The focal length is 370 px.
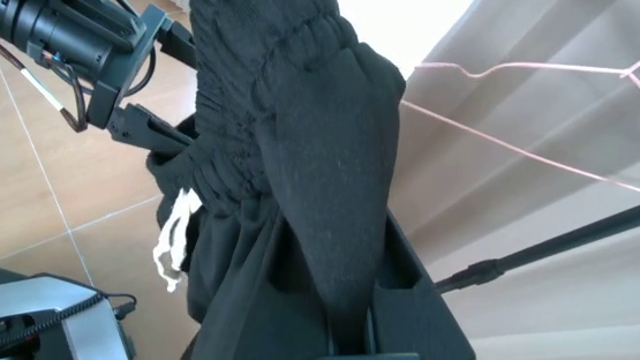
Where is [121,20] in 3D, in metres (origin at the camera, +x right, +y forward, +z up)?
(-0.186, 0.339, 0.150)

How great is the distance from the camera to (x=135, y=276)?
1.099m

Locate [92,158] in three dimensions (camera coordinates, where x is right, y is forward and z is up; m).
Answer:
(-0.775, 1.220, 0.074)

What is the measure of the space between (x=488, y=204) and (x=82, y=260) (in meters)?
1.127

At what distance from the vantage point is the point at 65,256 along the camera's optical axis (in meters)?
1.054

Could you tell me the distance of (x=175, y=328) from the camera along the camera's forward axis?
1070 mm

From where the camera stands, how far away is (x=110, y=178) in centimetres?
121.1

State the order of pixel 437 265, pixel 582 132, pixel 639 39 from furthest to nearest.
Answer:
1. pixel 437 265
2. pixel 582 132
3. pixel 639 39

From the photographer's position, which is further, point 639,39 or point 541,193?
point 541,193

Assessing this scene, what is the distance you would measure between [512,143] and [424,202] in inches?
11.19

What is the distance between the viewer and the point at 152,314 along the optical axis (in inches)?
42.00

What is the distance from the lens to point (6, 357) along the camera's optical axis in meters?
0.763

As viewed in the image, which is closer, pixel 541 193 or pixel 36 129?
pixel 541 193

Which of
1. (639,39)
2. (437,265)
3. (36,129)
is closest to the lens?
(639,39)

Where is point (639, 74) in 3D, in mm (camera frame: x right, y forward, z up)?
(454, 549, 150)

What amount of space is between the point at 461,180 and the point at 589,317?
359 millimetres

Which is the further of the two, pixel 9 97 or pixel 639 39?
pixel 9 97

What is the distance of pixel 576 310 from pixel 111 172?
133.3 cm

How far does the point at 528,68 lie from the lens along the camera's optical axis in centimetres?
65.5

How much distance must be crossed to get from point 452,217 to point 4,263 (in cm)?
124.1

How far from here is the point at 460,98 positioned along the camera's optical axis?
82.8 cm

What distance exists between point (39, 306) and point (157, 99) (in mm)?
862

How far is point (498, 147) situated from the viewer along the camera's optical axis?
773 mm
